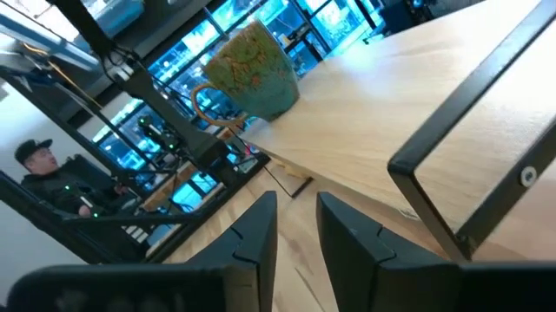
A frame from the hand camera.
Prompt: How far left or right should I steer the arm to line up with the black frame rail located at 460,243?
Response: Right 51 millimetres

